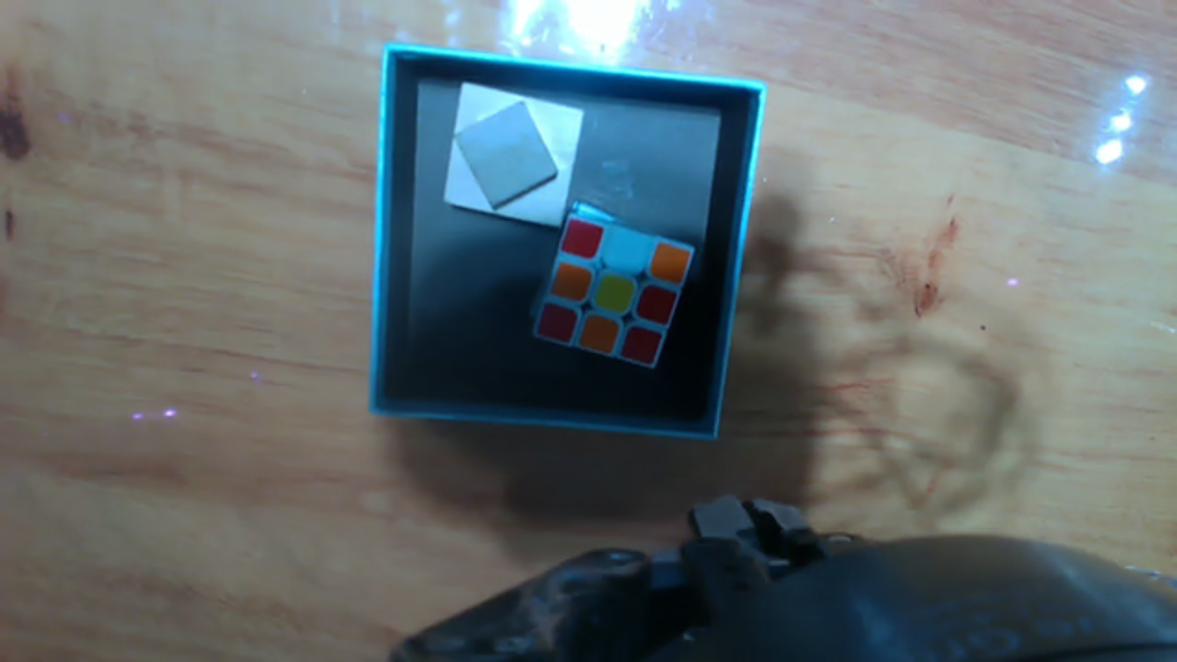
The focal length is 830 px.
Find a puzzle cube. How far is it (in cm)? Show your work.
Location: (622, 267)
Edges: (552, 269), (675, 308)
Span in pixels = sqrt((675 - 552)^2 + (308 - 269)^2) = 129 px
Physical span: about 5.4 cm
Distance = focal length * physical span / span in pixels = 830 * 5.4 / 129 = 34.7 cm
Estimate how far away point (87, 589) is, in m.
0.44
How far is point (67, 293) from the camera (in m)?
0.40
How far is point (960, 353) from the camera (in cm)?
43.1
